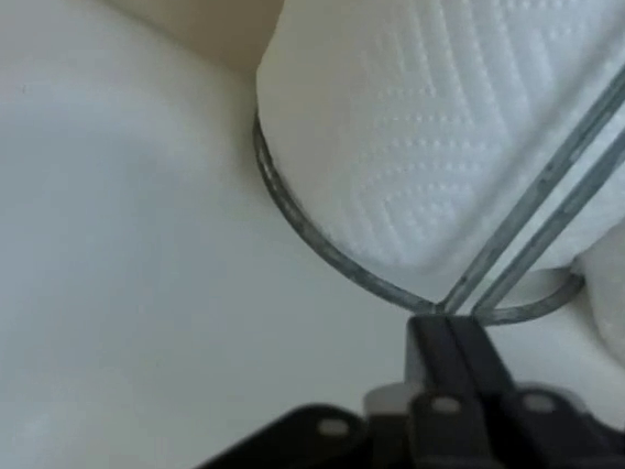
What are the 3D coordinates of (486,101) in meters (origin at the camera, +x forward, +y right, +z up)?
(0.190, 0.041, 0.031)

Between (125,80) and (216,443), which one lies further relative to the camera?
(216,443)

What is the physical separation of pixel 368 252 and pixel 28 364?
0.183m

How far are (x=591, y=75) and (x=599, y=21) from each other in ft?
0.043

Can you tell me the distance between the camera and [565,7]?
0.171 m

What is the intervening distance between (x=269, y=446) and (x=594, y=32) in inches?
4.52

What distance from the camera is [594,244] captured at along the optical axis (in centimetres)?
25.1

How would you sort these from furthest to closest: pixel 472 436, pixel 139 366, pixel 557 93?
pixel 139 366
pixel 557 93
pixel 472 436

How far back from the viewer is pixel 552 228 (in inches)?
8.27

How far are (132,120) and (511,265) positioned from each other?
0.129 metres

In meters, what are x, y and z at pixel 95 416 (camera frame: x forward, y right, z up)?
(0.372, -0.101, -0.085)

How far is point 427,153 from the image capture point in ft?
0.673

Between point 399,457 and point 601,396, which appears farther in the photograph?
point 601,396

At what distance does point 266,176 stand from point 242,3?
9.6 cm

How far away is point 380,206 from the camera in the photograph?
0.222 meters

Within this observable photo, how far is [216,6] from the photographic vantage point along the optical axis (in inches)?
12.23

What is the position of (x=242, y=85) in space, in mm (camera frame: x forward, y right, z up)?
(282, -24, 51)

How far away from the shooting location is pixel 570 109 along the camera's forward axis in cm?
18.7

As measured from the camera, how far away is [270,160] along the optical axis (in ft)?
0.828

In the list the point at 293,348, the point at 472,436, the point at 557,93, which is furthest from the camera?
the point at 293,348

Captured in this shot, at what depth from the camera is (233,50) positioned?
11.87 inches

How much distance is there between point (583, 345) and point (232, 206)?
0.402ft

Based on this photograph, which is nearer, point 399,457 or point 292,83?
point 399,457
